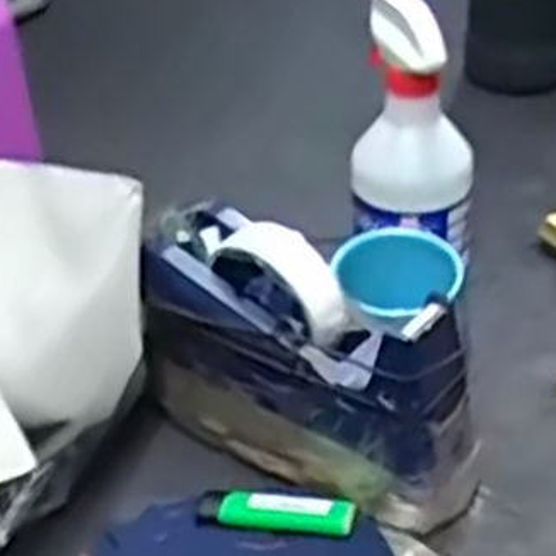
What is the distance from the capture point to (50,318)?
23.55 inches

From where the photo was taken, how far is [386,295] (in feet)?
2.23

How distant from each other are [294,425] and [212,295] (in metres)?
0.08

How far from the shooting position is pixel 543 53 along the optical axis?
994mm

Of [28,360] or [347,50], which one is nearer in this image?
[28,360]

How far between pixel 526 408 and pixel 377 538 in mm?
138

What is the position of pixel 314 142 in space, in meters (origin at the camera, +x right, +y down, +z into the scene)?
(0.030, -0.108, 0.933)

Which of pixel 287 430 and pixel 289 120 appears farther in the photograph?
pixel 289 120

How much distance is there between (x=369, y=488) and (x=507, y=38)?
0.56 m

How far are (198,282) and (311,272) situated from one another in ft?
0.21

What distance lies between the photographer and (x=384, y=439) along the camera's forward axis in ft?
1.89

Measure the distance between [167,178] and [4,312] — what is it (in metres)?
0.46

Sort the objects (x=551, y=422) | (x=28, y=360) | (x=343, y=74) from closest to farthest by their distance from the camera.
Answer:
(x=28, y=360) < (x=551, y=422) < (x=343, y=74)

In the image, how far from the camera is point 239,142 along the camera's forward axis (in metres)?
0.98

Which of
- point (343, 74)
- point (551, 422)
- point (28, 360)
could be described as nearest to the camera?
point (28, 360)

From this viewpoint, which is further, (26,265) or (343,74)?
(343,74)

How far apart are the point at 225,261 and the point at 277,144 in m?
0.35

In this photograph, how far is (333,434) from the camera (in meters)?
0.60

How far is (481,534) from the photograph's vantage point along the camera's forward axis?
590mm

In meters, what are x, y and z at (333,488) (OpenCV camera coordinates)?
(0.029, 0.112, 0.613)

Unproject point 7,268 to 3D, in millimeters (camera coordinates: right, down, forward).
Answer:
(-137, -4, 616)

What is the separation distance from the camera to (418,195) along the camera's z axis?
29.14 inches

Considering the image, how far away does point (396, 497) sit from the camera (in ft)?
1.94
